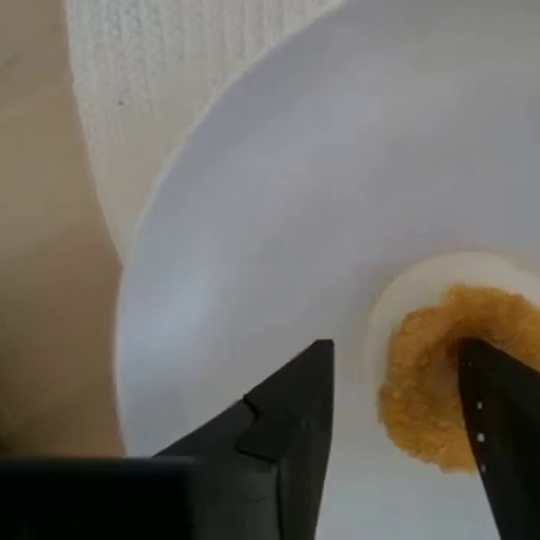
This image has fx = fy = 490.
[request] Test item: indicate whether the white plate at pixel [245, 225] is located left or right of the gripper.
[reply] Left.
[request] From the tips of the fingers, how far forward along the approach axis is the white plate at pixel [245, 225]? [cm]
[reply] Around 2.0 cm.
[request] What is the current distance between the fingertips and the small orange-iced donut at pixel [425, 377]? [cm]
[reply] Around 1.1 cm.
